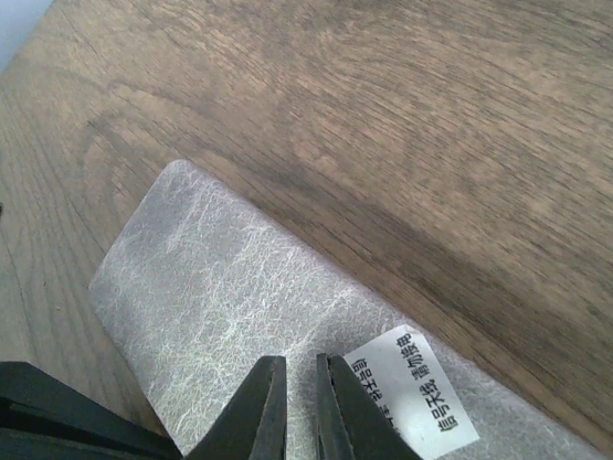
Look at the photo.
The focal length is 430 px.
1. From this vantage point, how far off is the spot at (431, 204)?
Estimated at 13.9cm.
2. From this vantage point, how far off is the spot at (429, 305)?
Estimated at 12.9cm.
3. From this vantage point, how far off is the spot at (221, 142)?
Estimated at 20.1cm.
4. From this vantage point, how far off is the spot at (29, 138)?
Estimated at 31.6cm.
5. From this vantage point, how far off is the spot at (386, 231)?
Estimated at 14.4cm.
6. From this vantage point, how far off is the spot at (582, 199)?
Estimated at 11.8cm.
